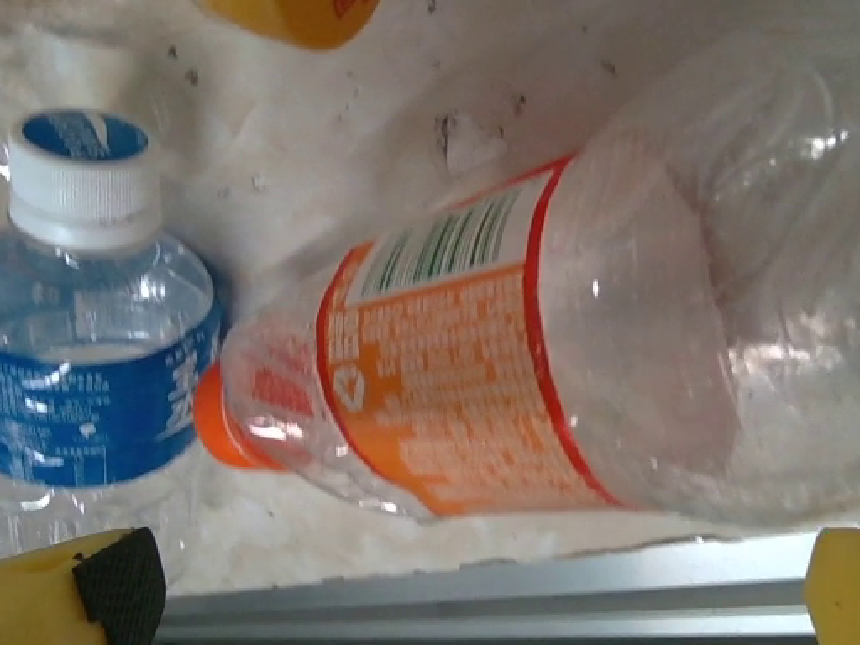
Operator: Consider the blue-label bottle at (79, 373). Is the orange-capped bottle at (498, 358) to its right or its left in the image?
Robot: right
Operator: Taking the metal rail at (481, 618) as reference, does the blue-label bottle at (79, 373) lie to the right or left of it in the picture?
Robot: left
Operator: Taking the blue-label bottle at (79, 373) as the reference, is the orange-capped bottle at (498, 358) farther or closer from the camera's point of view?
Robot: closer
Operator: i need to know: does the orange-capped bottle at (498, 358) go farther from the camera or closer to the camera when it's moved to the metal rail at (481, 618)?
Robot: farther
Operator: In which vertical direction within the image would the gripper move toward the metal rail at (481, 618)?
Robot: down
Operator: When the orange-capped bottle at (498, 358) is moved to the metal rail at (481, 618), is the motion up or down in the image?
Robot: down
Operator: Considering only the vertical axis of the image, is the metal rail at (481, 618) down or up from the blue-label bottle at (79, 373)?
Robot: down
